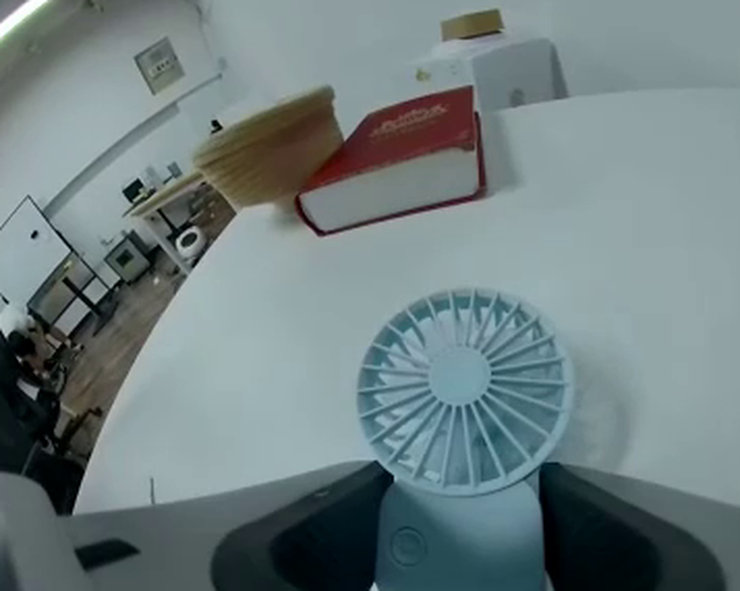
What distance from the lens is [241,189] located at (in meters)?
0.35

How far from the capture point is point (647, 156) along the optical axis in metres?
0.22

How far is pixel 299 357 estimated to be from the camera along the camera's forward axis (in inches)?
9.29

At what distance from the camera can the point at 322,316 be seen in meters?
0.26

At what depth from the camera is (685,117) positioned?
0.24 meters

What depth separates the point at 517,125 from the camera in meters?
0.37

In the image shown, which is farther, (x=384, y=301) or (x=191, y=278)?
(x=191, y=278)

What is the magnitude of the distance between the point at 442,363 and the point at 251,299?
268mm

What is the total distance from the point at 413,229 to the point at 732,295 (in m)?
0.25

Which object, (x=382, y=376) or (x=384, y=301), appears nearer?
(x=382, y=376)

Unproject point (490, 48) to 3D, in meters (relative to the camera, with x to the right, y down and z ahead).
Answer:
(0.212, -0.523, 0.530)

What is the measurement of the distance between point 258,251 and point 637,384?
403mm

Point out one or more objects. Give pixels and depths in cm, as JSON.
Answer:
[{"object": "book", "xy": [399, 160], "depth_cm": 26.6}, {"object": "fan", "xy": [465, 390], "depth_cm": 9.3}]

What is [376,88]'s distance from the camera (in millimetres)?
1350

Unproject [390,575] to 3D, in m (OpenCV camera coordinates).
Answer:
(0.000, 0.087, 0.080)

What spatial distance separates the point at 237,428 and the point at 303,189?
0.21 meters

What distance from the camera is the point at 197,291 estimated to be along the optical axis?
16.04 inches

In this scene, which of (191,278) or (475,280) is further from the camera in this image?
(191,278)
